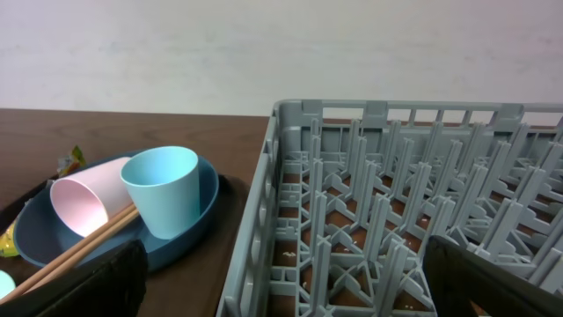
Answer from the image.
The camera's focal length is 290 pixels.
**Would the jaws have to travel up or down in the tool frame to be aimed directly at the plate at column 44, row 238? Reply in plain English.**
In gripper coordinates, pointing straight at the plate at column 44, row 238 requires the gripper to move down.

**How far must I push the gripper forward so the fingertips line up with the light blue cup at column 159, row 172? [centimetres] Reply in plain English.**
Depth-wise, along the approach, the light blue cup at column 159, row 172 lies in front of the fingers by 20.5 centimetres.

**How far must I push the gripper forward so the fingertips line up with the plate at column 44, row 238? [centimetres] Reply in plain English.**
Depth-wise, along the approach, the plate at column 44, row 238 lies in front of the fingers by 15.3 centimetres.

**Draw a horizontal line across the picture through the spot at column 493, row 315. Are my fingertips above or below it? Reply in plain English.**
In the picture, the fingertips are above the spot at column 493, row 315.

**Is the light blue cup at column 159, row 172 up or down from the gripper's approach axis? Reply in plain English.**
To aim directly at the light blue cup at column 159, row 172, the end effector must shift, in its own frame, down.

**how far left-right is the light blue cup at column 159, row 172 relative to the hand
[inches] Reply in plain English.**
Measured sideways from the fingers, the position of the light blue cup at column 159, row 172 is 5.2 inches left.

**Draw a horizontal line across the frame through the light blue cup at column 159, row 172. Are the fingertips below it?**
Yes.

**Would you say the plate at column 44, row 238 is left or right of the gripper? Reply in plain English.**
The lateral correction needed for the plate at column 44, row 238 is to the left.

